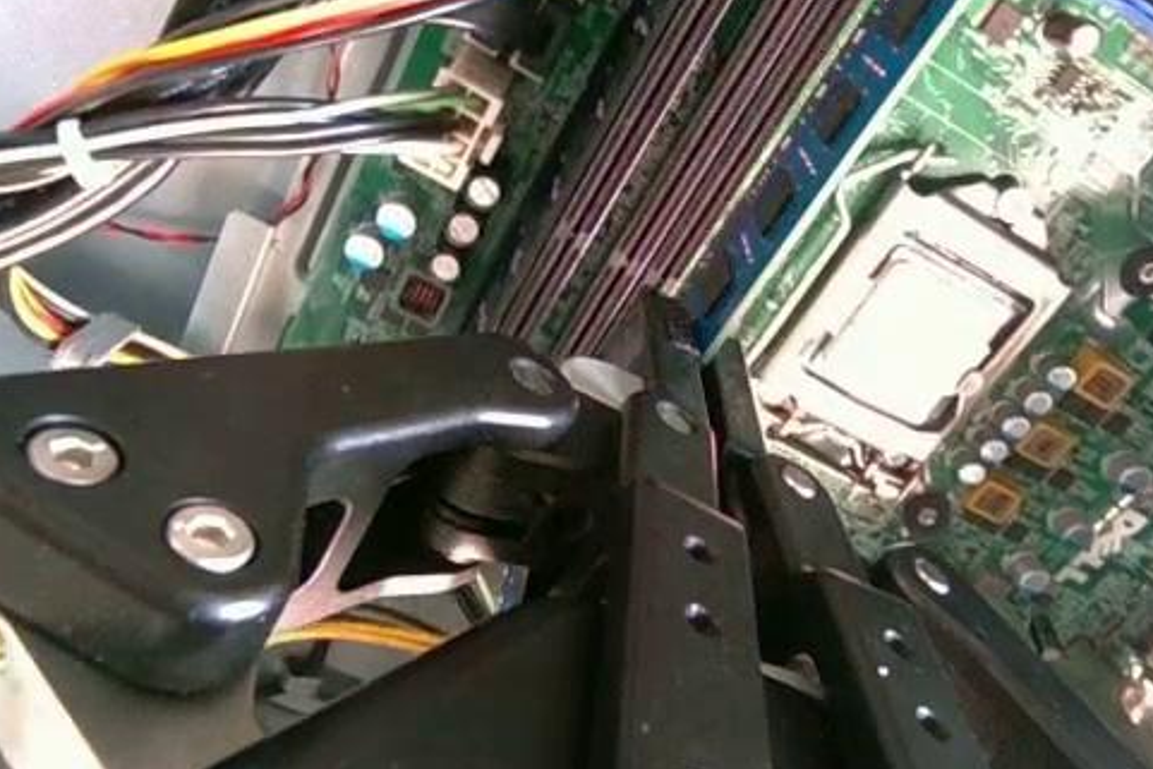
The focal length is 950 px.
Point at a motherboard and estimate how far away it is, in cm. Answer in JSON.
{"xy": [1017, 185], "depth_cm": 18.9}
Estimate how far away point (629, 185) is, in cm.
18.9
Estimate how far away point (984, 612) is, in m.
0.119
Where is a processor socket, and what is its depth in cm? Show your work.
Position in the image: (936, 298)
Edges: (825, 426), (997, 226)
Size in pixels = √((997 − 825)² + (426 − 226)²) = 264 px
Actual size ≈ 5.5 cm
Depth = focal length × actual size / size in pixels = 950 × 5.5 / 264 = 19.8 cm
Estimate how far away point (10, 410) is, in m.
0.074
